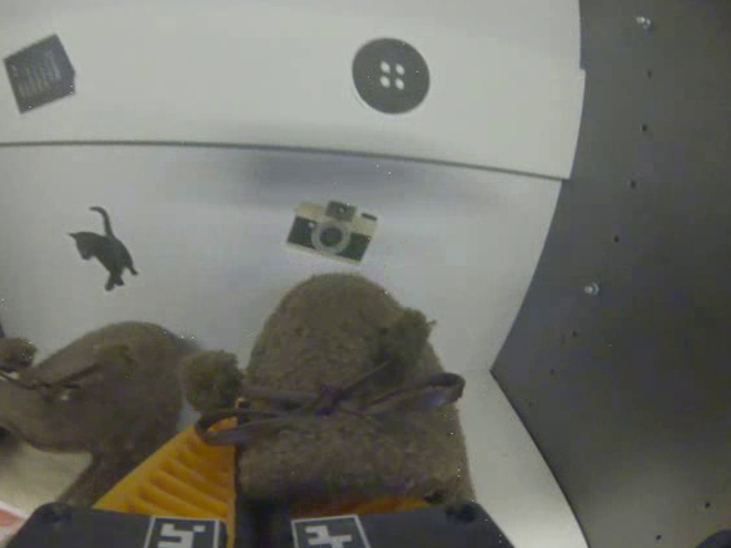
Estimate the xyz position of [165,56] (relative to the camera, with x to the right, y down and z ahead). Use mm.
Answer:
(-80, -108, 141)

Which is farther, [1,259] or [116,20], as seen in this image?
[1,259]

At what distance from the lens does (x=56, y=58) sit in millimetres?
125

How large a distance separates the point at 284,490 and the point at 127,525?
4.4 cm

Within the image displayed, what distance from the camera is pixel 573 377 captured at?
201 millimetres

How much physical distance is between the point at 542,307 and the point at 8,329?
1.104 ft

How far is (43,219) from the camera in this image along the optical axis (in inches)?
6.52

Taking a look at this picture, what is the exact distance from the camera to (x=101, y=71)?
13.5 cm

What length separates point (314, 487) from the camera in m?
0.097

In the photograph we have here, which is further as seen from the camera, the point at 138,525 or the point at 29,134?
the point at 29,134

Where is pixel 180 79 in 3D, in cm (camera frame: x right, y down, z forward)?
(-7.5, -9.7, 14.9)

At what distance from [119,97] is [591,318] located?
260 millimetres

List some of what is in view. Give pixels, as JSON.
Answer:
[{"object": "white shoe cabinet", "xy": [265, 79]}]

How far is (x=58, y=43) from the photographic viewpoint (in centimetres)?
12.1

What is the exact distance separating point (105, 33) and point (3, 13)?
6.4 centimetres

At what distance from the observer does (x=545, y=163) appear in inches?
8.23

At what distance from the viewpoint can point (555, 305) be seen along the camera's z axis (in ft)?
0.735

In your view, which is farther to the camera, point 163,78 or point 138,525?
point 163,78
